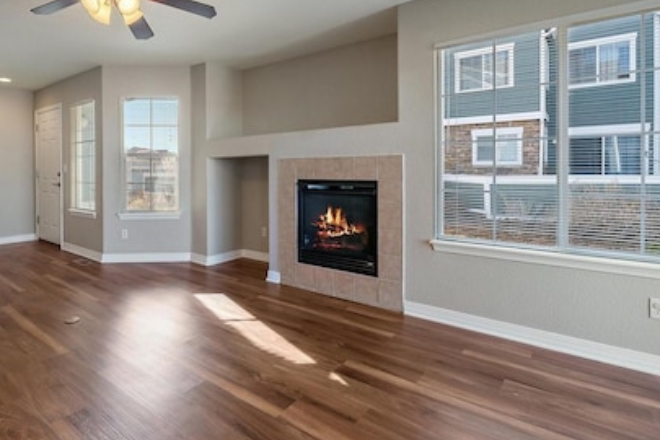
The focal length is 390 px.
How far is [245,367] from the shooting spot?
2512mm

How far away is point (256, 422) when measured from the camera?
201 centimetres

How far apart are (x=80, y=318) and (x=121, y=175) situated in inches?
94.3

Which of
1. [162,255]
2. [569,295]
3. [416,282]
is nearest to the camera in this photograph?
[569,295]

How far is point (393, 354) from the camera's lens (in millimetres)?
2871

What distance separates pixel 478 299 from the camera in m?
3.33

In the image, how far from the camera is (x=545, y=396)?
252 centimetres

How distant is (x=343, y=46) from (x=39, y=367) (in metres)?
4.15

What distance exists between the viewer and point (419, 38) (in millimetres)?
3311

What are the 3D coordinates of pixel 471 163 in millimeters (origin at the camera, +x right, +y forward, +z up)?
(1050, 3293, 465)

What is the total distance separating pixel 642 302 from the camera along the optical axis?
2.86 metres

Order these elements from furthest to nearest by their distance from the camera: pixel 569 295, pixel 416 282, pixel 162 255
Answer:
pixel 162 255 > pixel 416 282 > pixel 569 295

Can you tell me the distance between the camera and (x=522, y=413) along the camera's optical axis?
235 centimetres

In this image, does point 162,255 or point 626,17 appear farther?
point 162,255

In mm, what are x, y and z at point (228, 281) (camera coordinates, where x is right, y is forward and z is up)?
(-1163, 4373, -662)

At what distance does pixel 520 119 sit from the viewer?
310 cm

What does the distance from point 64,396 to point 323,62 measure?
13.5ft

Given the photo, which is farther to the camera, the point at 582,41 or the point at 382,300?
the point at 382,300

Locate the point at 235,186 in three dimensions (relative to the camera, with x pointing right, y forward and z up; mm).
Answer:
(-1381, 5444, 490)

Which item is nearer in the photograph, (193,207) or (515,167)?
(515,167)

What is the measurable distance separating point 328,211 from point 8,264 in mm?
4141

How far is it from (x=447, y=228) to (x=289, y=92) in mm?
2712

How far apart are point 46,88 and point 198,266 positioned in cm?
412
